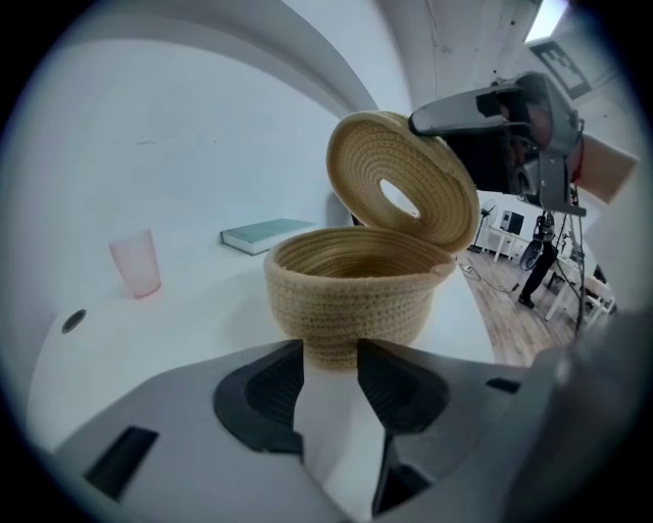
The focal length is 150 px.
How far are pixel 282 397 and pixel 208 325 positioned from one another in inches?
5.68

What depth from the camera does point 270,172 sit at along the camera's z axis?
1.556 feet

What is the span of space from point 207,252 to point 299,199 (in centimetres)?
43.2

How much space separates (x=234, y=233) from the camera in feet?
1.25

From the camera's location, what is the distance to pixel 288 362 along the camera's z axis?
0.07 m

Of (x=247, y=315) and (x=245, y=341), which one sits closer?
(x=245, y=341)

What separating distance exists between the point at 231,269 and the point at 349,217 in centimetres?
96.7

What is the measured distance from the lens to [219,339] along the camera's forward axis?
13.4 cm

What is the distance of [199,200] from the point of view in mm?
315

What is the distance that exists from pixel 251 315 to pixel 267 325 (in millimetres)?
29

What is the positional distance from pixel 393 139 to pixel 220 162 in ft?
1.44

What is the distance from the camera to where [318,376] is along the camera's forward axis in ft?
0.37

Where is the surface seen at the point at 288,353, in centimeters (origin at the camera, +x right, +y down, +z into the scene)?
(-2.2, 4.9, 7.4)

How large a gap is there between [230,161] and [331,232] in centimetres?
40.5

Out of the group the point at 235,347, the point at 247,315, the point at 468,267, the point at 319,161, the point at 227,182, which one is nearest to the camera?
the point at 235,347

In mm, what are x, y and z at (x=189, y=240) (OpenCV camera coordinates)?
(-366, -60, 318)

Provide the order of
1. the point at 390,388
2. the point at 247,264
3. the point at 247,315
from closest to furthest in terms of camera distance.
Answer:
1. the point at 390,388
2. the point at 247,315
3. the point at 247,264

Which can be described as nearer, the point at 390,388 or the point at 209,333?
the point at 390,388

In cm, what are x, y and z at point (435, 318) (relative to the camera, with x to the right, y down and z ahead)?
(14.3, 7.4, 17.7)

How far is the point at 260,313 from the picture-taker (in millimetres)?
178

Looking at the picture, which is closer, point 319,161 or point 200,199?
point 200,199

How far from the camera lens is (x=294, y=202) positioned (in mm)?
614

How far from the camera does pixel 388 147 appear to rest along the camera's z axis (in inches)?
5.55
